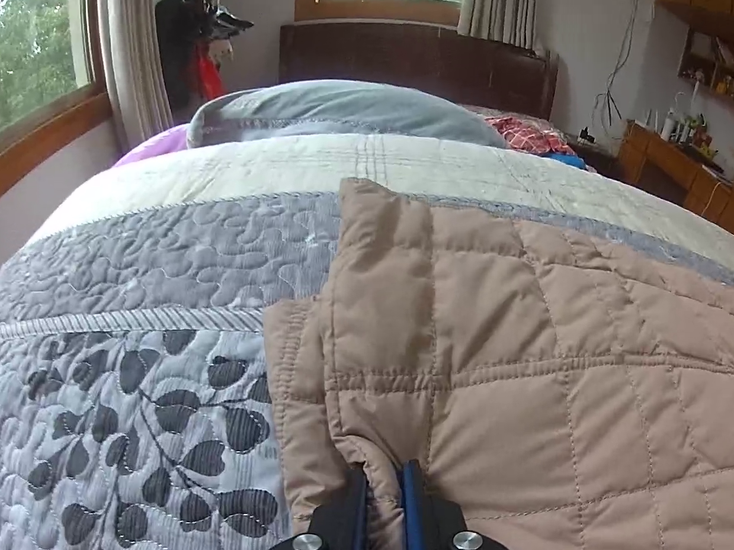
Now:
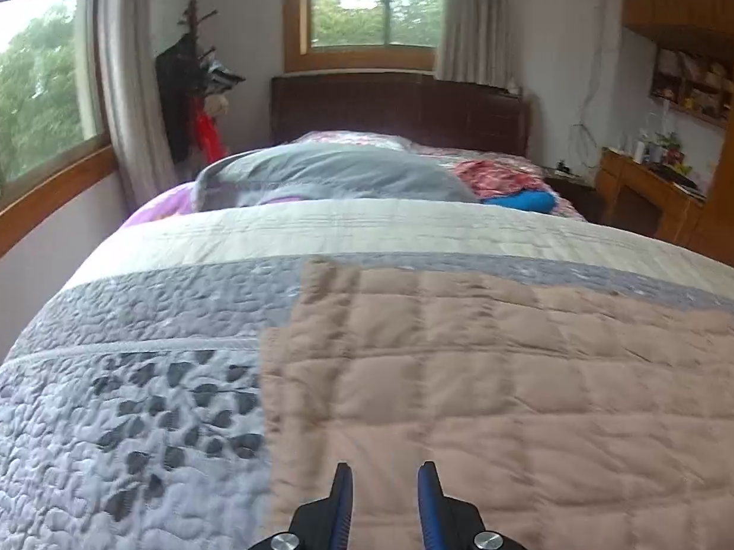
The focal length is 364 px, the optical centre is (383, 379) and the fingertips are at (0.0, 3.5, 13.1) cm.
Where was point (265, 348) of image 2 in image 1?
[279, 328]
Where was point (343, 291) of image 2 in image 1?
[411, 241]
